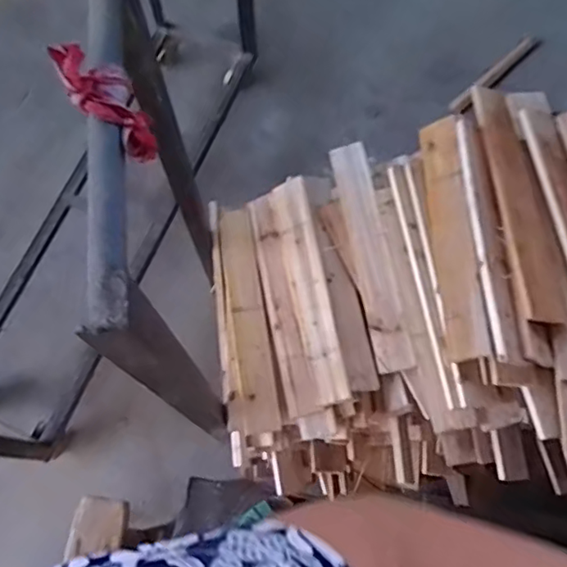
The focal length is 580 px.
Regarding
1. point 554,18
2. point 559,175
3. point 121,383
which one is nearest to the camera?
point 559,175

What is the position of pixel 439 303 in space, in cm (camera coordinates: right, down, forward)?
(27.9, 3.6, 106.1)

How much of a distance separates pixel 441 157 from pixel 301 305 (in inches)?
15.61

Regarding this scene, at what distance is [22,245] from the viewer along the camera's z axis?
2.227m

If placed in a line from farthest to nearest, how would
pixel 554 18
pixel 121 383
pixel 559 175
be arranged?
pixel 554 18
pixel 121 383
pixel 559 175

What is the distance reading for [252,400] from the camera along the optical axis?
45.43 inches

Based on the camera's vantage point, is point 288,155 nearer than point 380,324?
No

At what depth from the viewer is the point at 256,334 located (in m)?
1.190

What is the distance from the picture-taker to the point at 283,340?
3.871ft

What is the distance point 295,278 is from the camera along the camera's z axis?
1.186 meters

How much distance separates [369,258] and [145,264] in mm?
1094

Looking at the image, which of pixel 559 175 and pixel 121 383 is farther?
pixel 121 383

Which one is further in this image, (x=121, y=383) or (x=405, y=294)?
(x=121, y=383)

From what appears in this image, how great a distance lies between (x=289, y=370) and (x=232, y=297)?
7.69 inches

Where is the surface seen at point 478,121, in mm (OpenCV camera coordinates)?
(374, -312, 1137)

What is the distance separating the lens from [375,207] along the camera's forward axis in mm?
1190

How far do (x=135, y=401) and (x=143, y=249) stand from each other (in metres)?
0.524

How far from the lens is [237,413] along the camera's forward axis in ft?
3.768

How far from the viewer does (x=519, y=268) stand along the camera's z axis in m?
1.019

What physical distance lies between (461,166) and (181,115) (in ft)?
5.387

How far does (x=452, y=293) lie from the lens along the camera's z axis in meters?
1.040

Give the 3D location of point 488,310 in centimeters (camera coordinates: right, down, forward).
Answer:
(34.0, 4.4, 98.6)

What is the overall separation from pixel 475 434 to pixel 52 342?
142.7cm
